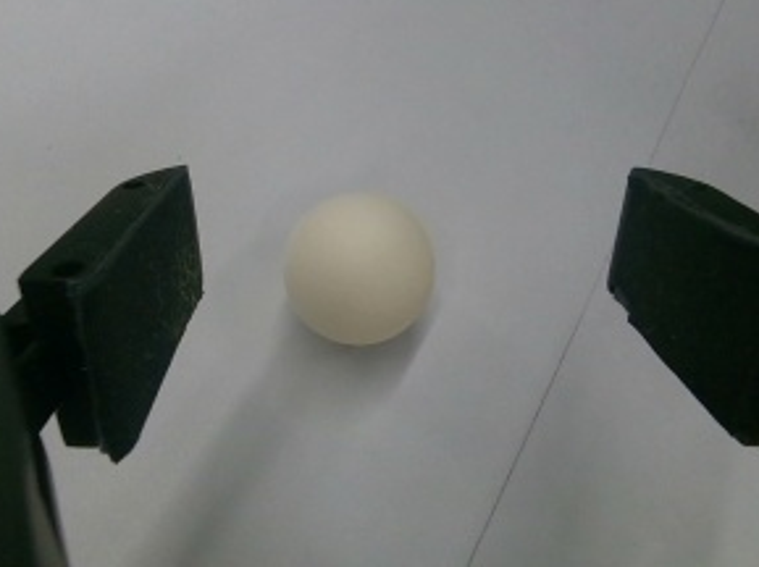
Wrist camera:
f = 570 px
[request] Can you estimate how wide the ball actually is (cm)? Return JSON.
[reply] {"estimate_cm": 3.8}
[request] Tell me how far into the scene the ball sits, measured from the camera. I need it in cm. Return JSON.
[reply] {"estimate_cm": 13.5}
